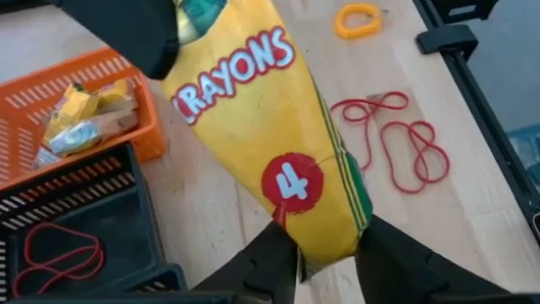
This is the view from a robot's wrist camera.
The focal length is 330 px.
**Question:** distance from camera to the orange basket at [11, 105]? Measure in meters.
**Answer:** 0.311m or so.

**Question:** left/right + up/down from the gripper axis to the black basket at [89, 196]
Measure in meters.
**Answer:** The gripper should go 0.193m to the left and 0.073m down.

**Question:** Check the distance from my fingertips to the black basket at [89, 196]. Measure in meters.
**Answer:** I'd put it at 0.268m.

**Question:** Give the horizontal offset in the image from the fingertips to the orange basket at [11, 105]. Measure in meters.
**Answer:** Maybe 0.278m to the left.

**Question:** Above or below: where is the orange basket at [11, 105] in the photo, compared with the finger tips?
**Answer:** In the photo, the orange basket at [11, 105] is above the finger tips.

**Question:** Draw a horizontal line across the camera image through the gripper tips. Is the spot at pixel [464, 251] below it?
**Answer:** Yes.

